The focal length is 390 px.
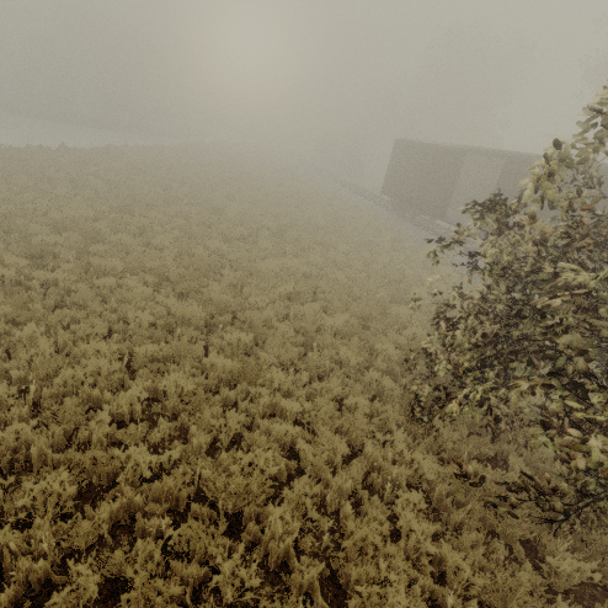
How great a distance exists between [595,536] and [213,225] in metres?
14.9

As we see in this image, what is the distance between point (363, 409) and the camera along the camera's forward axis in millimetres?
7414

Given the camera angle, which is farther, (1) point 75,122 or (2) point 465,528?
(1) point 75,122

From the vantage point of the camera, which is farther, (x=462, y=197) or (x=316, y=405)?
(x=462, y=197)

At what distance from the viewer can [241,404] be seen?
271 inches

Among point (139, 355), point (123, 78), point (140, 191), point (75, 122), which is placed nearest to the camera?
point (139, 355)

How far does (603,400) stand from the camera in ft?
15.6

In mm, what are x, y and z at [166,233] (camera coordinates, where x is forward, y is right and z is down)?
(13486, -4856, -2511)

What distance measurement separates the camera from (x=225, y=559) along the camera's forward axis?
4565mm

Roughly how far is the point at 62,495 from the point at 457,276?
15.8 metres

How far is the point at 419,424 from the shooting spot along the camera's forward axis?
7.50 metres

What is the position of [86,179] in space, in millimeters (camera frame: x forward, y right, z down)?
(18484, -10736, -6177)

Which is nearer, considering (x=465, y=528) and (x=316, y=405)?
(x=465, y=528)

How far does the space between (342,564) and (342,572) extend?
1.07ft

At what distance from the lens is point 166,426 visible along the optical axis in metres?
6.20

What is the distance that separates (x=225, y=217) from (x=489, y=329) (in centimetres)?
1348

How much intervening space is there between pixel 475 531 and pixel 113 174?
23.1 m

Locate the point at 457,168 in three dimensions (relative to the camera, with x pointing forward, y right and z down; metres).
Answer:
(20.21, 7.76, -6.97)

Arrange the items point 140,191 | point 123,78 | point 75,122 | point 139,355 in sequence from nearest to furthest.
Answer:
point 139,355 < point 140,191 < point 75,122 < point 123,78
